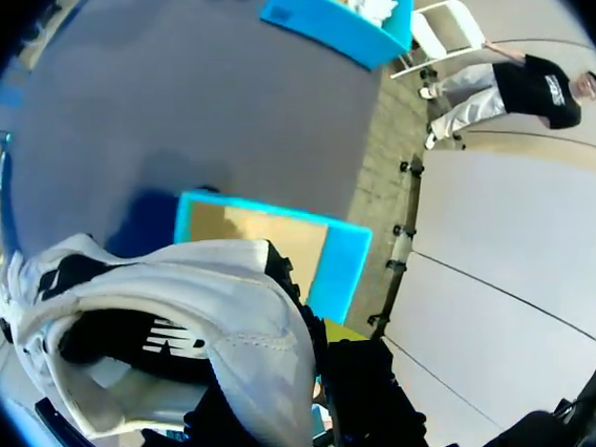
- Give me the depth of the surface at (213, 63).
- About 325 mm
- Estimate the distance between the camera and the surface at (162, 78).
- About 294 mm
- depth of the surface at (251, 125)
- About 385 mm
